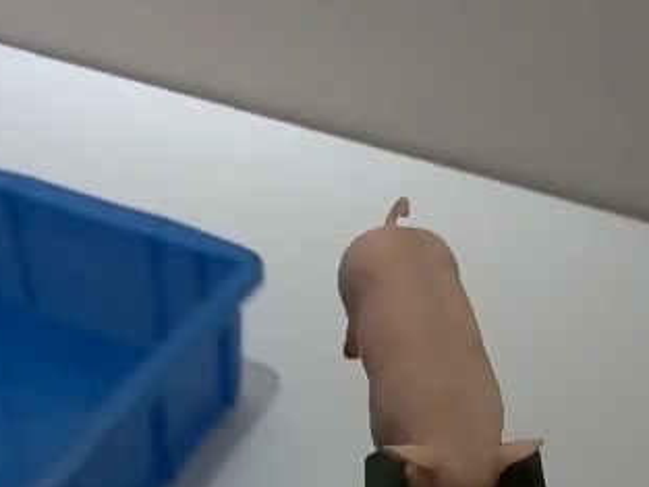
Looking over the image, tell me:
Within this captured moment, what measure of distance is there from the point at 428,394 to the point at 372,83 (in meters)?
0.424

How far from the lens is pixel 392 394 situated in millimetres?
170

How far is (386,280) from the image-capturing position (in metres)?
0.181

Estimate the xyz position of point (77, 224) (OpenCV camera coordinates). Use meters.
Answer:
(-0.108, -0.008, 0.378)

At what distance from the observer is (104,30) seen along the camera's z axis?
0.636 meters

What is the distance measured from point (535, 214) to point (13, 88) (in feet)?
1.245

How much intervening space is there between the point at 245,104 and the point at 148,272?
0.892 feet

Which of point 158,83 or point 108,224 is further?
point 158,83

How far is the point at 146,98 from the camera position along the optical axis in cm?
61.8

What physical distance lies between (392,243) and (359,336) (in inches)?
0.88

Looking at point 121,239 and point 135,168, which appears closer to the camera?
point 121,239

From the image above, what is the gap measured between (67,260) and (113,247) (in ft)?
0.100

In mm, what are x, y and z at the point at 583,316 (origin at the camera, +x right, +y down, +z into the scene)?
(144, 40, 438)

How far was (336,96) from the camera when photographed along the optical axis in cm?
58.4

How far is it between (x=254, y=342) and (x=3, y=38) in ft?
1.322

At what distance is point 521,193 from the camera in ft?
1.765

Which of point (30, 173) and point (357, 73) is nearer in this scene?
point (30, 173)

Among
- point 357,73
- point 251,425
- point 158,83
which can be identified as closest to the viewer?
point 251,425

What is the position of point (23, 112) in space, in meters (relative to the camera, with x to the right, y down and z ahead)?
(-0.203, -0.089, 0.587)

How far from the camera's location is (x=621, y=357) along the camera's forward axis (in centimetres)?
41.2

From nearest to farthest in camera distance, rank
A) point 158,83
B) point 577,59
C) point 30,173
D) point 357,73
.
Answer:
point 577,59
point 30,173
point 357,73
point 158,83

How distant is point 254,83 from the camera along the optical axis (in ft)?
1.991

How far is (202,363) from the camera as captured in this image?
33.8 cm
